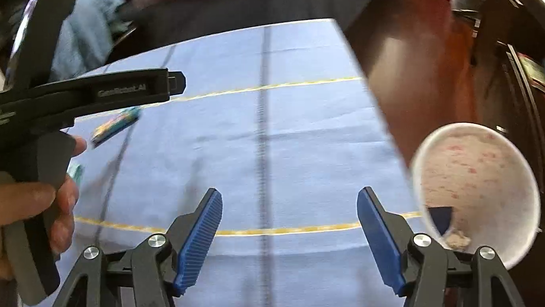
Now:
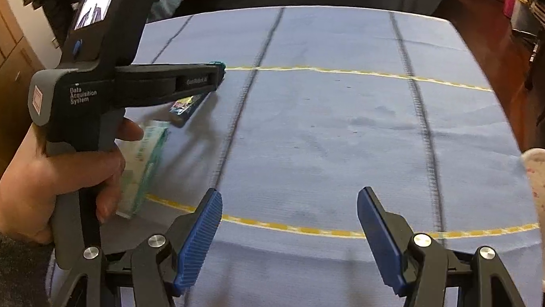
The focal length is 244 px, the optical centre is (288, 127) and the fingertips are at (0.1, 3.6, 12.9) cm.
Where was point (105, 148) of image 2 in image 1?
[46, 179]
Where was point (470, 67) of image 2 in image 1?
[340, 60]
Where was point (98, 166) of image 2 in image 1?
[33, 196]
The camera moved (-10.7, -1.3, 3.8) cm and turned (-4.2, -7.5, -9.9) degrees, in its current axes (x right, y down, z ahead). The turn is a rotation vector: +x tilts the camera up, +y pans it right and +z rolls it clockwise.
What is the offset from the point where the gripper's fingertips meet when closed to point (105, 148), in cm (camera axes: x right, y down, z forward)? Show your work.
Same point in image 1: (46, 179)
Lens distortion: significant, but it mostly cancels in the depth
Corrected for the turn = (46, 179) rotated by (4.2, 7.5, 9.9) degrees = (100, 121)
Parallax in y = 121 - 148 = -27 px
Pixels from centre = 121 - 127 = -6 px
Depth = (focal length * move down - pixels from centre * move ahead) / parallax = (244 * (-1.3) - (-6) * 3.8) / (-27) = (-317.2 - (-22.8)) / (-27) = -294.4 / (-27) = 10.9 cm
Right of the camera ~ -10.3 cm
Down from the camera ~ 1.2 cm
From the fingertips = (right, down, depth) - fingertips = (-10.3, 1.2, 10.9) - (0.1, 3.6, 12.9) = (-10.4, -2.4, -2.0) cm
Would closing now pinch that exact spot? no
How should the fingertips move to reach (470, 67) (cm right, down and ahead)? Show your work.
Same point in image 1: (340, 60)
Lens distortion: too large to triangulate
Depth by eye ~ 23.0 cm
Right of the camera ~ 22.2 cm
Down from the camera ~ -7.4 cm
From the fingertips = (right, down, depth) - fingertips = (22.2, -7.4, 23.0) - (0.1, 3.6, 12.9) = (22.1, -11.0, 10.1) cm
Would closing now pinch that exact spot? no
